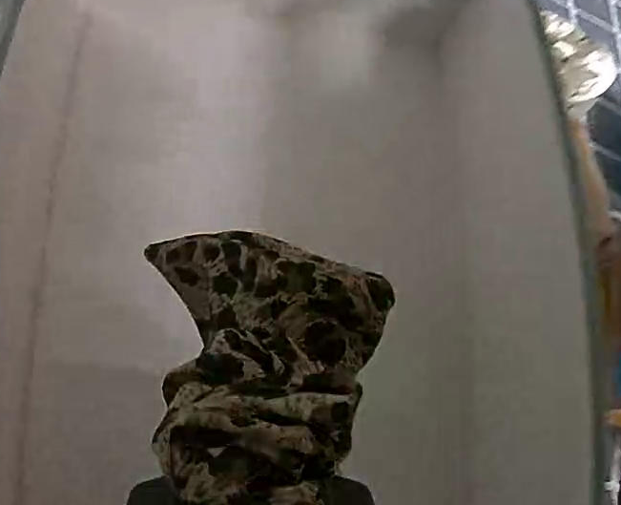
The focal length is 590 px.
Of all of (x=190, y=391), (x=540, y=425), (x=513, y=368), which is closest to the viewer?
(x=190, y=391)

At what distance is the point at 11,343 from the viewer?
0.194 meters

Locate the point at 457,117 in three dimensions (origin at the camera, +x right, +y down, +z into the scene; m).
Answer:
(0.076, -0.069, 0.291)

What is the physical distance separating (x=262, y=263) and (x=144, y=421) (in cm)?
13.5

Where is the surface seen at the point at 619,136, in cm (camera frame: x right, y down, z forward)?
(20.0, -7.5, 33.5)

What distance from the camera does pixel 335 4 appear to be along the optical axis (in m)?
0.286

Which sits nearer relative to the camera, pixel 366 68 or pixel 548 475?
pixel 548 475

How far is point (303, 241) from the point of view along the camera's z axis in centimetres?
26.2

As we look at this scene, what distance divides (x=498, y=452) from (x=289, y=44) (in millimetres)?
221

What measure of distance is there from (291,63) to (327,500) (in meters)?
0.245

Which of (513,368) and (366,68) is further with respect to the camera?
(366,68)

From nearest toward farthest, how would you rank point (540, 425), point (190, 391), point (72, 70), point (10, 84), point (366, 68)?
point (190, 391) → point (10, 84) → point (540, 425) → point (72, 70) → point (366, 68)

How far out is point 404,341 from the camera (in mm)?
258

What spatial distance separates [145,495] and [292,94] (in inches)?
9.10

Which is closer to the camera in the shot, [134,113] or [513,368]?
[513,368]

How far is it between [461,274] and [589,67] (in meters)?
0.127

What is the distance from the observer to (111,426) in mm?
220

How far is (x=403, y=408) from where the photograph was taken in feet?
0.816

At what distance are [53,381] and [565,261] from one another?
7.95 inches

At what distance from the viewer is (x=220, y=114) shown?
0.274 m

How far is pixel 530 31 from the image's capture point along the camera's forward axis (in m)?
0.218

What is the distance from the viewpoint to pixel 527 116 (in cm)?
22.3

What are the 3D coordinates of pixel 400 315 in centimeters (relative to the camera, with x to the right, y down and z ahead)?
(4.1, 2.8, 26.1)
